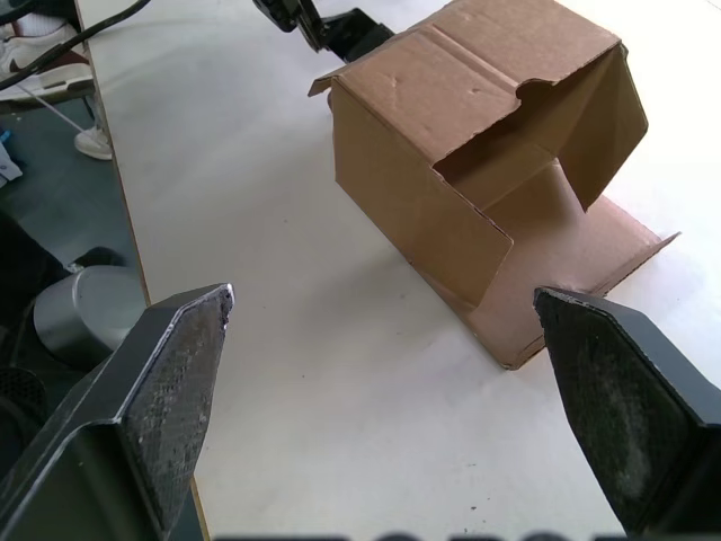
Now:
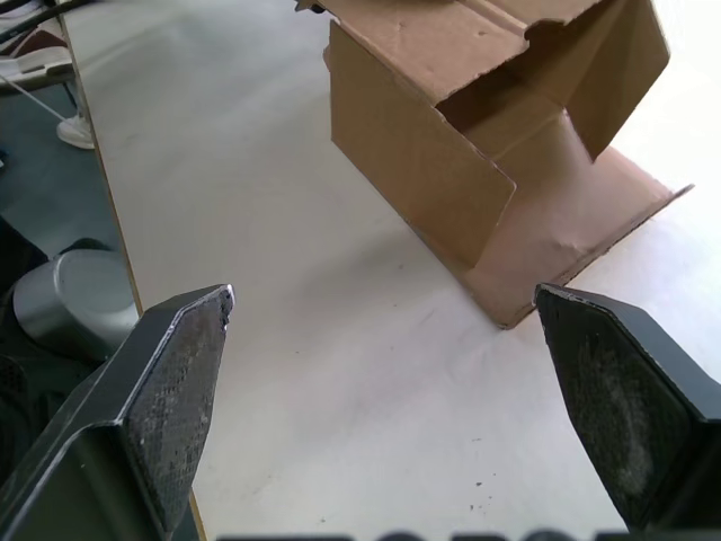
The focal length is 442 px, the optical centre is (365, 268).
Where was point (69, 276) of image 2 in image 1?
[87, 292]
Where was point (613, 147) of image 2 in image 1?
[604, 195]
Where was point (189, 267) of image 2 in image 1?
hidden
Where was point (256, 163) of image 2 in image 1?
[266, 201]
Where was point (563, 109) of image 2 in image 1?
[555, 158]
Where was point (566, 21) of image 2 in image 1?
[554, 82]
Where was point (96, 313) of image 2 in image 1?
[111, 328]
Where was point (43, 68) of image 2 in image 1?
[64, 83]
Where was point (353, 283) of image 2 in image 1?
[354, 319]
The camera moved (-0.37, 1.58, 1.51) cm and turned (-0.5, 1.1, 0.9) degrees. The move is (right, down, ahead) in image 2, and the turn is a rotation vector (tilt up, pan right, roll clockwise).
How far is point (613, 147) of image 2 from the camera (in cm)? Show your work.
In image 1: (604, 195)
Lens distortion: small
With the camera's turn undone = (604, 195) rotated by (0.5, -1.1, -0.9) degrees = (592, 188)
Shift in y = 188 - 147 = 41 px
Pixels from centre = 188 - 268 = -80 px
Depth = (focal length * move down - pixels from centre * move ahead) / shift = (442 * 1.58 - (-80) * 1.51) / 41 = (698.36 - (-120.8)) / 41 = 819.16 / 41 = 20.0 cm
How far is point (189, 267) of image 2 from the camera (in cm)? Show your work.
In image 1: hidden, so can't triangulate
Depth ~ 20.6 cm
